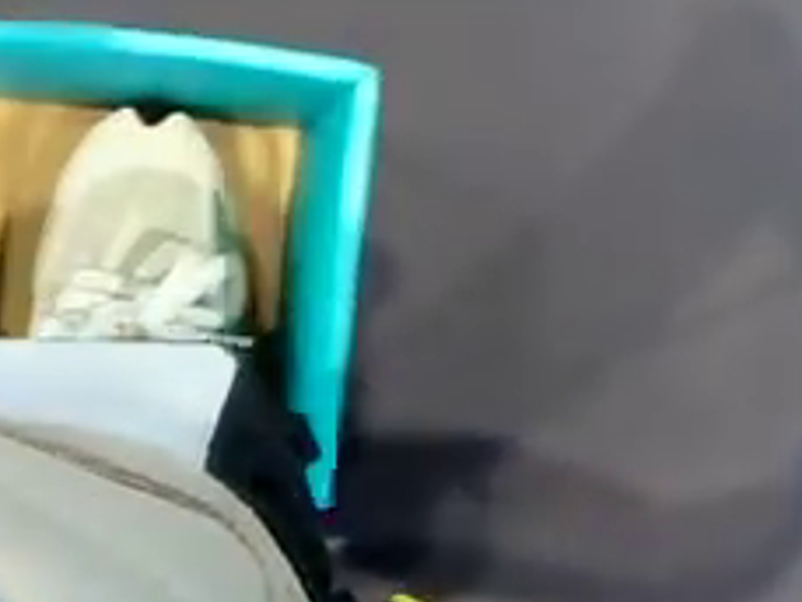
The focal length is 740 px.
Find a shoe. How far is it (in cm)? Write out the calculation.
Position in the image: (138, 264)
Edges: (46, 222), (232, 229)
Size in the image = sqrt((232 - 46)^2 + (229 - 222)^2) = 186 px
Physical size ≈ 8.6 cm
Distance = focal length * physical size / size in the image = 740 * 8.6 / 186 = 34.2 cm
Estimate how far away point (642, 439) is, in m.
0.470
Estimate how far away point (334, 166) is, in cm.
29.6
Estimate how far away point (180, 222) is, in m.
0.321
